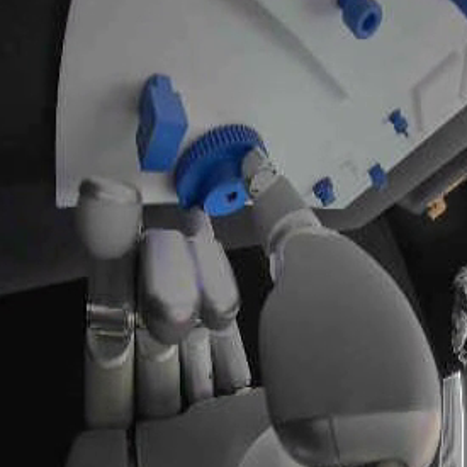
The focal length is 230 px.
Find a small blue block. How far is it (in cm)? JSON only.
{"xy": [162, 123], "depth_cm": 6.5}
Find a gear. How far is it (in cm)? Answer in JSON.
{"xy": [209, 168], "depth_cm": 12.0}
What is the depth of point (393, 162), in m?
0.283
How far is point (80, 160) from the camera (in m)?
0.086
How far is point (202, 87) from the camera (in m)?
0.089
